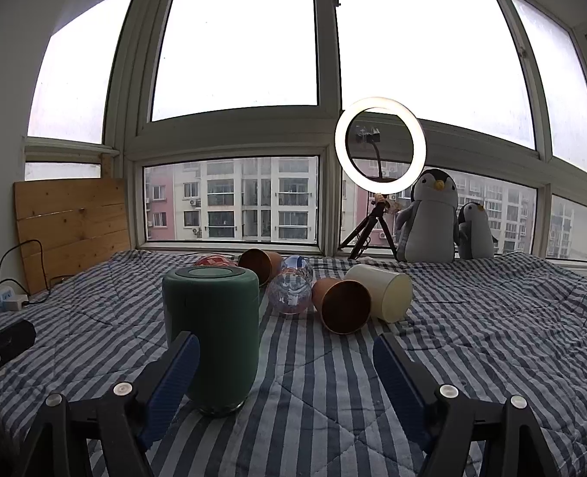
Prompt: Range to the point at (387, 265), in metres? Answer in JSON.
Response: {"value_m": 0.644}

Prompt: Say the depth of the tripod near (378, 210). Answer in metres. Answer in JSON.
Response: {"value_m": 0.694}

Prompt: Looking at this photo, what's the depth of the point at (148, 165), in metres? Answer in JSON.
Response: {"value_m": 0.832}

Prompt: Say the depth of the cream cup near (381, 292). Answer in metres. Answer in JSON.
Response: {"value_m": 0.342}

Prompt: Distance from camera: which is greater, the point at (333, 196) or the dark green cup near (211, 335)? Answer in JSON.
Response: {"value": "point at (333, 196)"}

